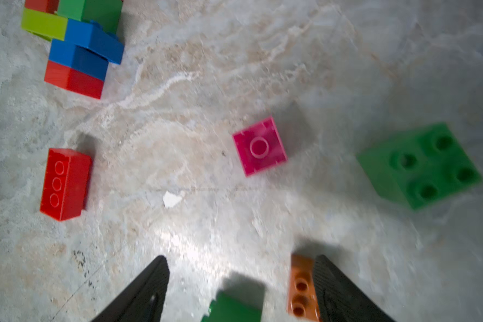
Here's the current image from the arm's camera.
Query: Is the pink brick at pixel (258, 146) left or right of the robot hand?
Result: Right!
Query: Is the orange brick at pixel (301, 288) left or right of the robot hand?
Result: Right!
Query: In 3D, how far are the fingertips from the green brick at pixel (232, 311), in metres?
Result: My estimate: 0.078 m.
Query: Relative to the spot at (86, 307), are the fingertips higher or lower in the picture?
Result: In the picture, the fingertips appear higher than the spot at (86, 307).
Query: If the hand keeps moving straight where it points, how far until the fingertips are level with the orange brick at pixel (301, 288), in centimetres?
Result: Around 1.4 cm to go.
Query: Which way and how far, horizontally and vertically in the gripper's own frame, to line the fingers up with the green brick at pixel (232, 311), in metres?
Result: It's 0.004 m left and 0.076 m down in the gripper's frame.
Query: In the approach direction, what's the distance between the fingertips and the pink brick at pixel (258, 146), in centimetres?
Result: 6.0 cm from the fingertips.
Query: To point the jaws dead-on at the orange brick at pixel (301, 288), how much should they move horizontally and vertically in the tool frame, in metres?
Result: Move 0.044 m right and 0.041 m down.
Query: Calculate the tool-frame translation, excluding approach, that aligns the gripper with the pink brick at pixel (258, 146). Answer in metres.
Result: To center the pink brick at pixel (258, 146) on the tool axis, the gripper moves 0.015 m right and 0.037 m up.
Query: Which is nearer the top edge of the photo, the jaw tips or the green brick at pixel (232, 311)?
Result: The jaw tips are closer to the top edge than the green brick at pixel (232, 311).
